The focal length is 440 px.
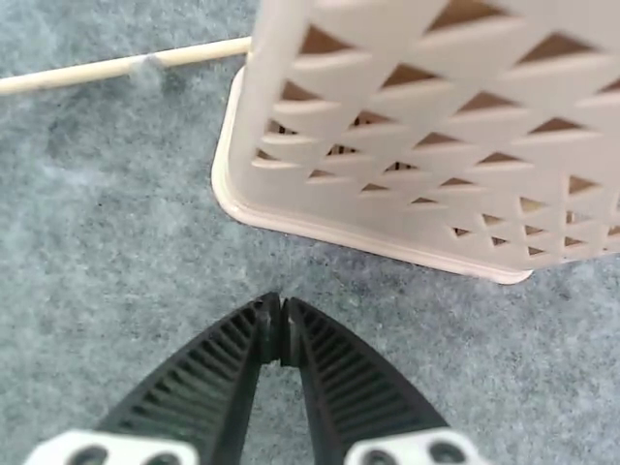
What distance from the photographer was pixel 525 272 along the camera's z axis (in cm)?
17.9

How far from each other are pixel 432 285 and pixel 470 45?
0.385 ft

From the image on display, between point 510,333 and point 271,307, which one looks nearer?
point 271,307

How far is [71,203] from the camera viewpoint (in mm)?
145

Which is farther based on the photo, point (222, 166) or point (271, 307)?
point (222, 166)

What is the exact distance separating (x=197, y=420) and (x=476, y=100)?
0.262ft

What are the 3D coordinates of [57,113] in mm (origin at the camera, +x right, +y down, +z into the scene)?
(-90, -41, 152)

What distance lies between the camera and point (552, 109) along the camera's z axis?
8.1 centimetres

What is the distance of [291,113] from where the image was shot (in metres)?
0.095

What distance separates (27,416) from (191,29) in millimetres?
146

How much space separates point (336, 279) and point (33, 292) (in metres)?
0.099

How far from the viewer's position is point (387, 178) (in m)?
0.117

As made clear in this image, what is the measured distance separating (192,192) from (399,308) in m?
0.089

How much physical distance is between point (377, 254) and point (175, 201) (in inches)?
3.04

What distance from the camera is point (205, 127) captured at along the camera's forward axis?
16.5cm

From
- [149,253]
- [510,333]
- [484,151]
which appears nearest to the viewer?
[484,151]

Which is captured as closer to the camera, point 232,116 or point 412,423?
point 412,423

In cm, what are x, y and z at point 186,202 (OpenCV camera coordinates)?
(-4.7, -1.1, 15.6)

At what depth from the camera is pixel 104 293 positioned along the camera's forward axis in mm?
141

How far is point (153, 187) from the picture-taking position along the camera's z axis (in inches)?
6.06

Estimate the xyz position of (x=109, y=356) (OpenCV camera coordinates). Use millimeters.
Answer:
(-65, 38, 137)

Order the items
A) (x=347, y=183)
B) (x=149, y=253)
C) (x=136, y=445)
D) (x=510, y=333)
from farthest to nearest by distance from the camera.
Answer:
(x=510, y=333), (x=149, y=253), (x=347, y=183), (x=136, y=445)

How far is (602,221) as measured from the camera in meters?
0.120
